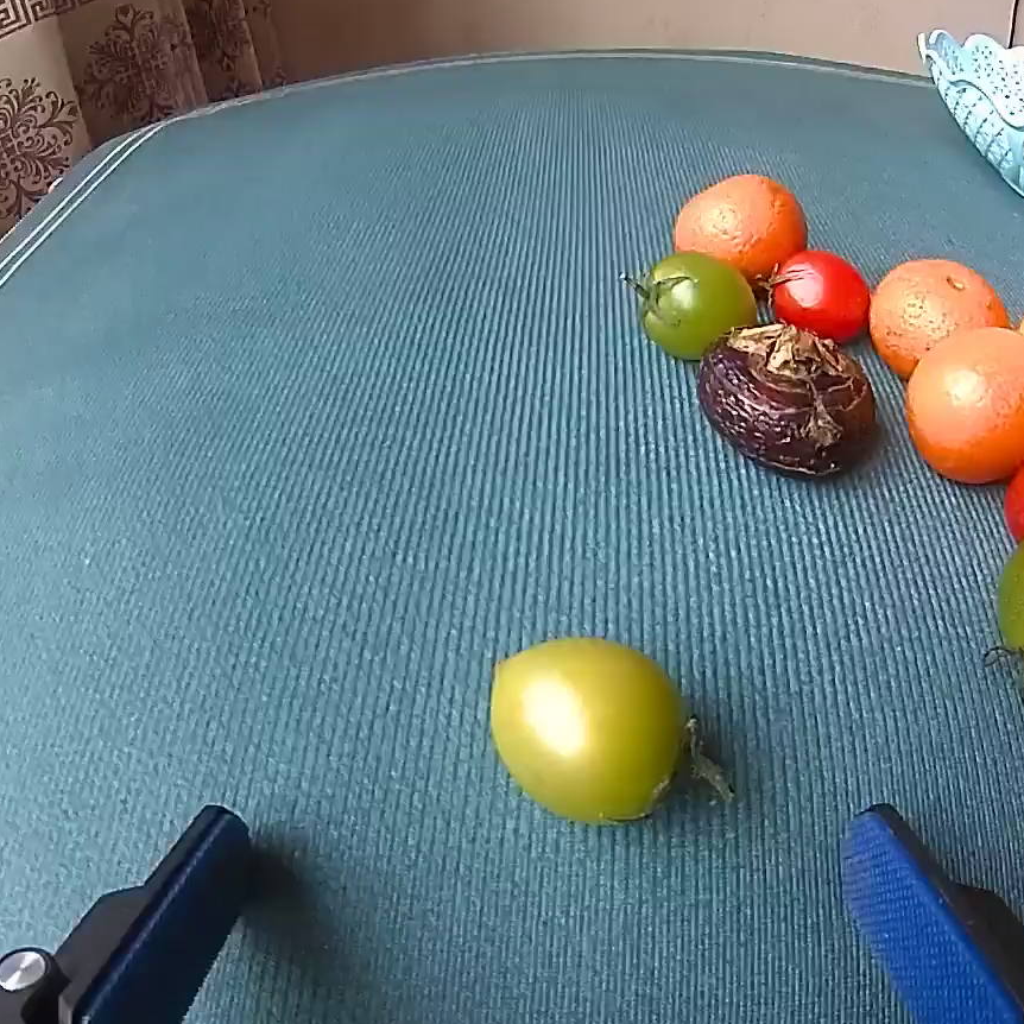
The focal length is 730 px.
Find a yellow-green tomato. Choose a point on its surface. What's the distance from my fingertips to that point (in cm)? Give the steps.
Where the fingertips would meet: at (538, 799), depth ≈ 13.1 cm
Yellow-green tomato: at (583, 714), depth ≈ 10.0 cm
Ahead = object depth - fingertip depth = 10.0 - 13.1 = -3.1 cm
Right of the fingertips ≈ 0.6 cm
Down from the fingertips ≈ -2.0 cm
Total distance = √(ahead² + right² + down²) = √((-3.1)² + 0.6² + (-2.0)²) = 3.7 cm
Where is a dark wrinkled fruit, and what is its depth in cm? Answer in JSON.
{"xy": [782, 392], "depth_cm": 14.2}
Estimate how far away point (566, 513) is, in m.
0.15
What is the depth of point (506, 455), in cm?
16.1
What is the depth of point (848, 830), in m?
0.10
